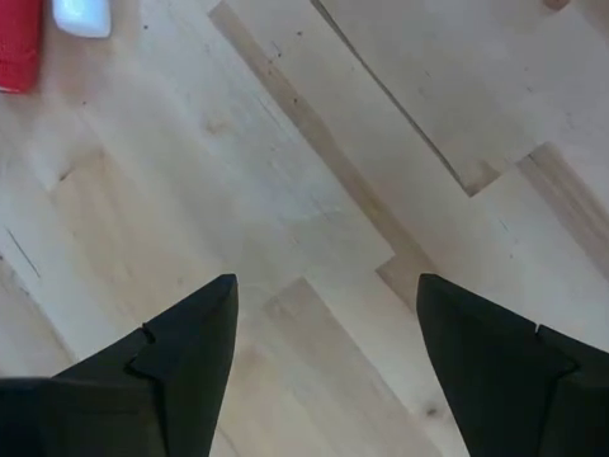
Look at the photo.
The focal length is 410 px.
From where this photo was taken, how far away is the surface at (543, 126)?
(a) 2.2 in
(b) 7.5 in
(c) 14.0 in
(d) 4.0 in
b
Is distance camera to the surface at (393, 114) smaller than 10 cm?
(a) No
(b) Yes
a
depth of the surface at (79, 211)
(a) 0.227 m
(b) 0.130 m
a
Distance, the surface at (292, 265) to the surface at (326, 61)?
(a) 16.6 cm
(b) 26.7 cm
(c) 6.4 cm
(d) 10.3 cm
d
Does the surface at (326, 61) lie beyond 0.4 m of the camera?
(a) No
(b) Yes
a
